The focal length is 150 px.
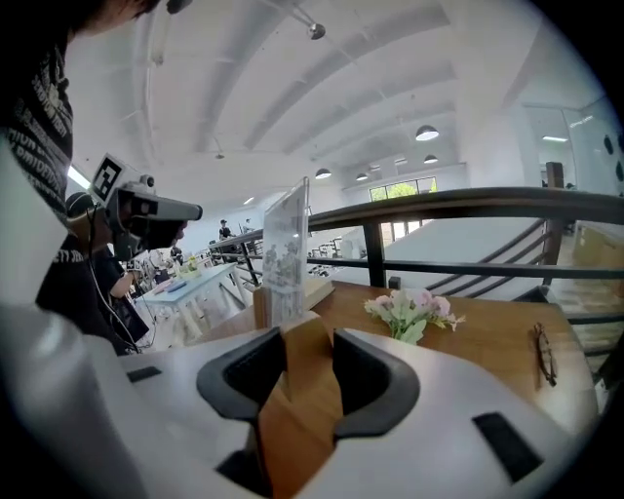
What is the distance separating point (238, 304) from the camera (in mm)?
2147

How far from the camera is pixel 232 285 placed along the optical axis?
274.8 centimetres

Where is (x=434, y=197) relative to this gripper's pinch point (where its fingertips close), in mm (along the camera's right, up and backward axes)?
(350, 213, -225)

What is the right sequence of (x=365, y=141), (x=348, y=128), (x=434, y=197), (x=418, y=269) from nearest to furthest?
(x=434, y=197) → (x=418, y=269) → (x=348, y=128) → (x=365, y=141)

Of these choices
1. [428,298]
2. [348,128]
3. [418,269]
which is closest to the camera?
[428,298]

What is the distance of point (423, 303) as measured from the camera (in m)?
0.27

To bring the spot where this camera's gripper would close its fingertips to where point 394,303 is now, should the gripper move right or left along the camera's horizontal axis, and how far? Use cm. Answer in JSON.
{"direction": "right", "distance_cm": 19.6}

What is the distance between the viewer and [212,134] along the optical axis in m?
2.54

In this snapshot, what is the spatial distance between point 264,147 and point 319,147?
185.4 cm

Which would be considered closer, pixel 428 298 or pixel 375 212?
pixel 428 298

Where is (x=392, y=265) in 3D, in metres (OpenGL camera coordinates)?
(0.292, -0.043, -0.501)

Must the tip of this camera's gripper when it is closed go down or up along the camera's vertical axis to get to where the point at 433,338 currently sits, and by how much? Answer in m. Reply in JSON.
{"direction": "down", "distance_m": 0.126}

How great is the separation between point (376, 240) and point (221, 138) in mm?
4761

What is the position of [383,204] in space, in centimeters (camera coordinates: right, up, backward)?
(23.2, 16.3, -44.0)

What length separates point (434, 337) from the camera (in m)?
0.23

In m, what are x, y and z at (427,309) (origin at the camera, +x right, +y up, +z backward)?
(0.246, -0.119, -0.259)

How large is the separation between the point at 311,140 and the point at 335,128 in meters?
0.89

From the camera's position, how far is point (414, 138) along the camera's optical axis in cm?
378.1

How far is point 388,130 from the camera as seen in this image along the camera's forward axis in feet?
11.77

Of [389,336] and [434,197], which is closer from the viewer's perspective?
[389,336]

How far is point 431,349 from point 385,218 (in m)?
0.39

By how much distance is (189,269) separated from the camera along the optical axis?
1.26 m

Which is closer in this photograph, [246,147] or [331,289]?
[331,289]

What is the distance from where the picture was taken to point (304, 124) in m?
3.38

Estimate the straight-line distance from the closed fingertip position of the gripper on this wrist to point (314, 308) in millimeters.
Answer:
383

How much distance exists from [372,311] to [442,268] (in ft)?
0.90

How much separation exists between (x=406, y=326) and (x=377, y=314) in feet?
0.29
